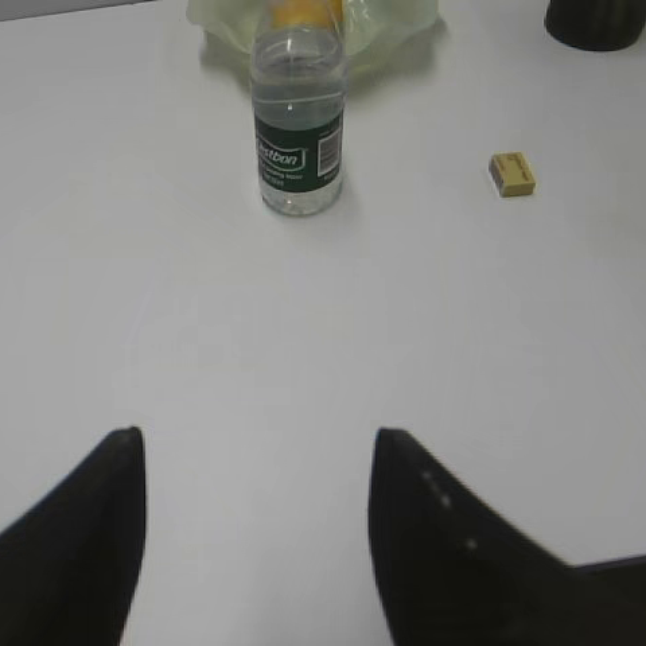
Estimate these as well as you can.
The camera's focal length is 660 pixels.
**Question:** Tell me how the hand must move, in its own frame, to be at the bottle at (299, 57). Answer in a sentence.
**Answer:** The hand-frame displacement from the fingertips to the bottle at (299, 57) is 29 mm right, 68 mm up and 303 mm forward.

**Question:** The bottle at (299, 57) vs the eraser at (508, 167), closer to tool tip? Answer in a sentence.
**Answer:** For the bottle at (299, 57) versus the eraser at (508, 167), the item nearer the tool tip is the bottle.

